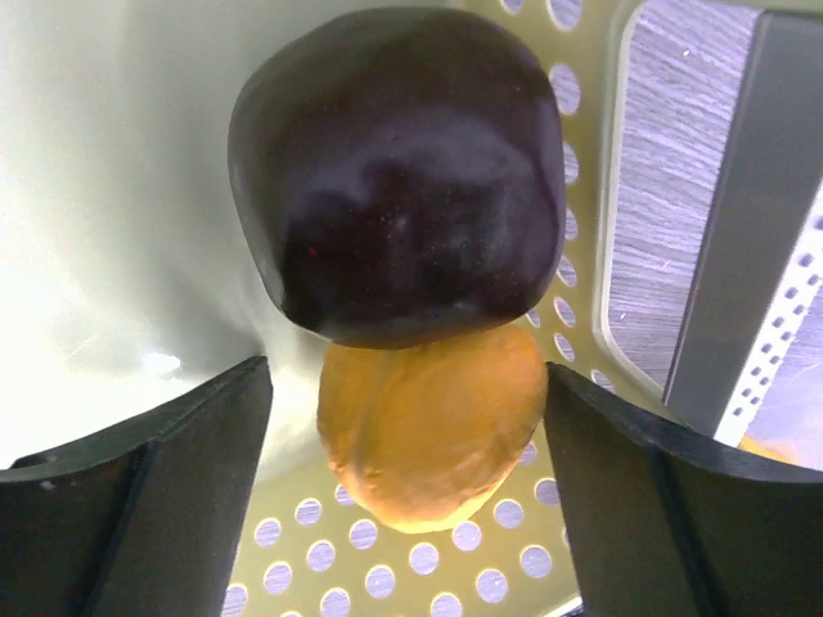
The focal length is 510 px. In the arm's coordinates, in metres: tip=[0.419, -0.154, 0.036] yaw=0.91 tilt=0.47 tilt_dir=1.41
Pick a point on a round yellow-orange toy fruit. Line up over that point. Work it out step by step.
Round yellow-orange toy fruit: pixel (427, 424)
Spot straight below the gripper: (404, 368)
Offset right in the picture ≈ -0.010 m (measured in the arm's xy plane; from this camera angle, the point appears right of the landing spot)
Offset up in the picture ≈ 0.019 m (measured in the arm's xy plane; from this camera angle, the point appears below the landing spot)
Picture right, in the arm's axes = (cos(yaw), sin(yaw)) = (cos(0.91), sin(0.91)) = (0.614, 0.790)
Picture up, in the arm's axes = (-sin(yaw), cos(yaw)) = (-0.790, 0.614)
Move = offset right × picture right + offset up × picture up = -0.010 × (0.614, 0.790) + 0.019 × (-0.790, 0.614) = (-0.021, 0.004) m
Goal = tip + move = (0.419, -0.154) + (-0.021, 0.004) = (0.398, -0.150) m
Distance to move = √((-0.021)² + 0.004²) = 0.021 m
Lined up already (within 0.02 m)? 0.021 ≥ 0.02, so no
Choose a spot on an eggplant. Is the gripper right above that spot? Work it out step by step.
Eggplant: pixel (399, 183)
Spot straight below the gripper: (404, 368)
Offset right in the picture ≈ -0.016 m
Offset up in the picture ≈ 0.075 m
Picture right, in the arm's axes = (cos(yaw), sin(yaw)) = (cos(0.91), sin(0.91)) = (0.614, 0.790)
Picture up, in the arm's axes = (-sin(yaw), cos(yaw)) = (-0.790, 0.614)
Move = offset right × picture right + offset up × picture up = -0.016 × (0.614, 0.790) + 0.075 × (-0.790, 0.614) = (-0.069, 0.033) m
Goal = tip + move = (0.419, -0.154) + (-0.069, 0.033) = (0.350, -0.121) m
Distance to move = √((-0.069)² + 0.033²) = 0.076 m
Lined up (within 0.02 m)? 0.076 ≥ 0.02, so no
